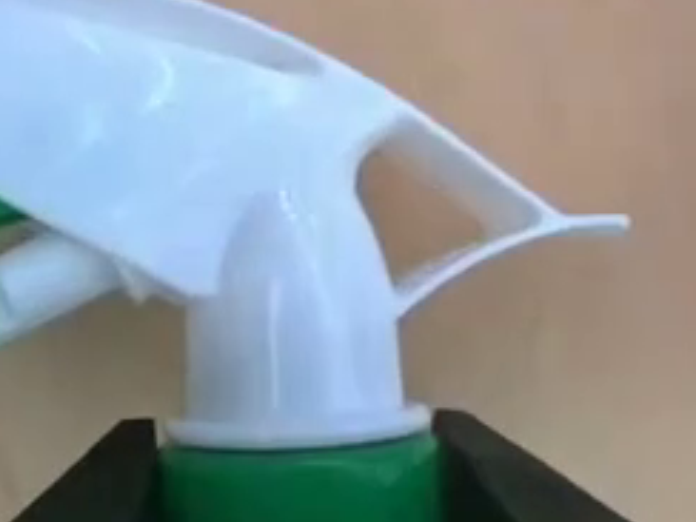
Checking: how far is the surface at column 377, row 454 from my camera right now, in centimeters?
8.5 cm.

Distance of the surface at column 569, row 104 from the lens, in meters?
0.121 m.

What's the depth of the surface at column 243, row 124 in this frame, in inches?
3.4 in.

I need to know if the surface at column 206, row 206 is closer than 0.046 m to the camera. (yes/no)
No.

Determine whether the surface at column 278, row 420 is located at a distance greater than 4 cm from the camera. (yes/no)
Yes.

